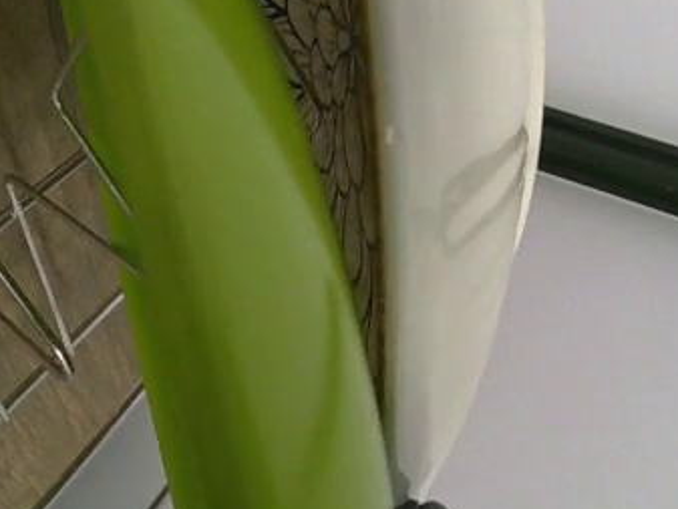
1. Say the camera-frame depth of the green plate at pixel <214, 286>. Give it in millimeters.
68 millimeters
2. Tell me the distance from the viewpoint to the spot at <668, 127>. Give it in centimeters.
46.5 centimeters
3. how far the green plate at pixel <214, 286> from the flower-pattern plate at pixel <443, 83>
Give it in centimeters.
3.3 centimeters
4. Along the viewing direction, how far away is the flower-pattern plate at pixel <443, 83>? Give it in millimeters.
82 millimeters
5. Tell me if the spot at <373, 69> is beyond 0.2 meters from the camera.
no
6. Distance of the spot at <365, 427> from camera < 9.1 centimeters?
yes
